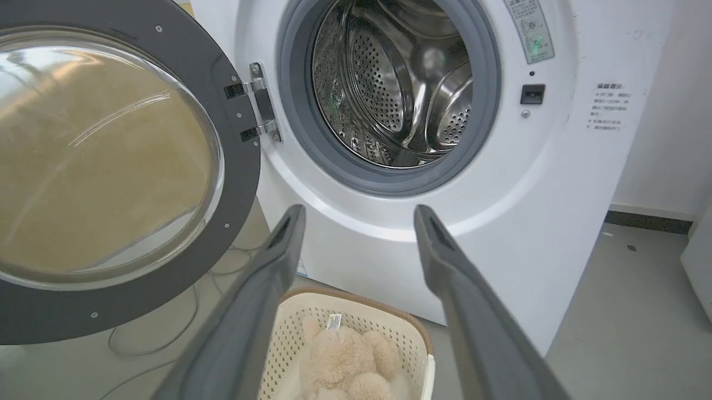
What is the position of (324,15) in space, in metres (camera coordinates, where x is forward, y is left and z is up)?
(0.407, 0.047, 0.272)

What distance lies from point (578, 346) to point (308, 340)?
1.703ft

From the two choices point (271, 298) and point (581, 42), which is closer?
point (271, 298)

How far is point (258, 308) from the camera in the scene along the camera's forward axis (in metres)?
0.07

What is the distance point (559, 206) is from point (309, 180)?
0.41 m

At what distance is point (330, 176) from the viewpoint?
516 mm

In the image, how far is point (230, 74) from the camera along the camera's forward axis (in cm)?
43.7

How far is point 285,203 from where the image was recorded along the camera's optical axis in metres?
0.59

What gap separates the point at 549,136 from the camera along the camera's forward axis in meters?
0.31

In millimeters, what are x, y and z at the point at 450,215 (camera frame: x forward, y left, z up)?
(430, -150, -29)

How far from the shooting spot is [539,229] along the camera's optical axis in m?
0.36

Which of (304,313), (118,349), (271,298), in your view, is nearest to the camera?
(271,298)

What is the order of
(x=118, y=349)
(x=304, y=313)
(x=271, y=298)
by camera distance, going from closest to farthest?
(x=271, y=298), (x=304, y=313), (x=118, y=349)

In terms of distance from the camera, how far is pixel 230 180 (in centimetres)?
48.9

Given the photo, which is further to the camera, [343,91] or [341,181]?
[343,91]

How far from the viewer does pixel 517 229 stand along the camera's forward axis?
0.37m

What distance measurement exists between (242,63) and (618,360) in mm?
865

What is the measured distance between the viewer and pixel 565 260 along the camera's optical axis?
1.186ft

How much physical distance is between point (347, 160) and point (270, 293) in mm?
468

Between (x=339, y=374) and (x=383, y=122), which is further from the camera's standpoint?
(x=383, y=122)

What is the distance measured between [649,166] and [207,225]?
3.369ft

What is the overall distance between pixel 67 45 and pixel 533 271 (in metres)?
0.68

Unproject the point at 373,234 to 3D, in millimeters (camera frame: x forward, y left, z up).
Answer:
(515, -34, -71)
